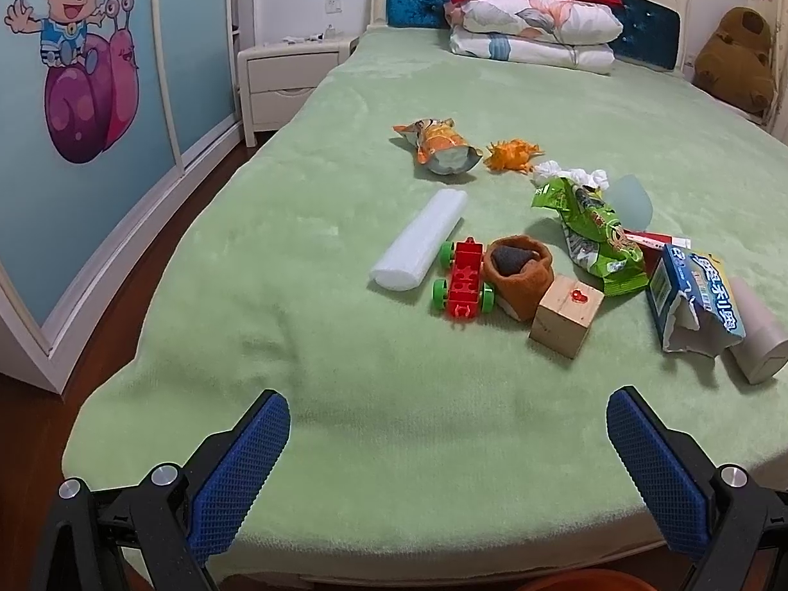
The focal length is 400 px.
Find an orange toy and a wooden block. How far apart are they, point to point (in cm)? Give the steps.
Orange toy: pixel (514, 154), depth ≈ 45.6 cm
Wooden block: pixel (566, 315), depth ≈ 23.4 cm
Offset across the image ≈ 17.7 cm
Depth offset = 45.6 - 23.4 = 22.2 cm
Distance = √(offset across the image² + depth offset²) = √(17.7² + 22.2²) = 28.4 cm
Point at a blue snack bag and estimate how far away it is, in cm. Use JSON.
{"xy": [694, 299], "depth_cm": 22.8}
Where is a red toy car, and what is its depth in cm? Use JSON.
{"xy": [463, 286], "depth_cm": 26.5}
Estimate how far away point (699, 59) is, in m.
1.719
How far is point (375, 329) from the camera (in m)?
0.250
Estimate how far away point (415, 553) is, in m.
0.181
